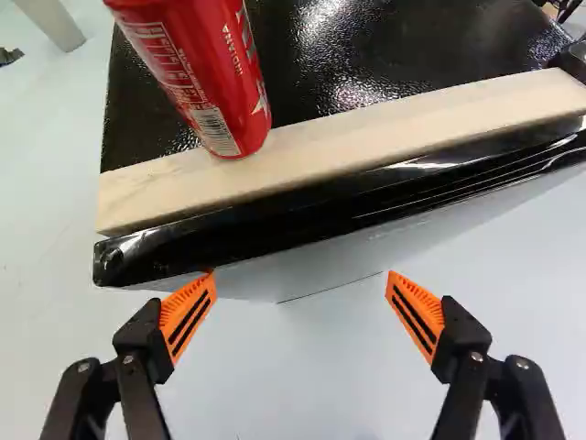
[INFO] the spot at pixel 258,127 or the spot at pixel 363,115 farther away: spot at pixel 363,115
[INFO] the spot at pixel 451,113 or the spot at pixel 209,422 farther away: spot at pixel 209,422
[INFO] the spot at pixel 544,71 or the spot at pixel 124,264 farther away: spot at pixel 544,71
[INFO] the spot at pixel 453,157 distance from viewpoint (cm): 17
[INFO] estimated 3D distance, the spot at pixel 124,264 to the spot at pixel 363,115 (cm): 21
